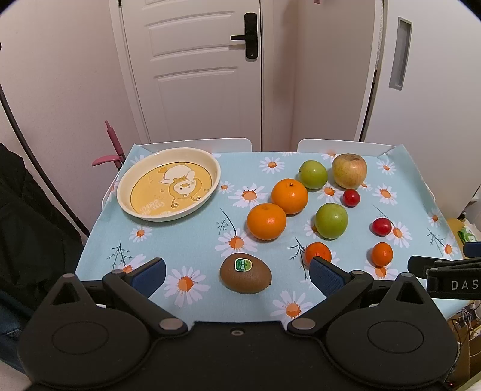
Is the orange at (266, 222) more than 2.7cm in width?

yes

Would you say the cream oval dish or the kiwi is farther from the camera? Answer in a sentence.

Ranking the cream oval dish and the kiwi by depth, the farther comes out as the cream oval dish.

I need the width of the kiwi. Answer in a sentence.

The kiwi measures 6.7cm across.

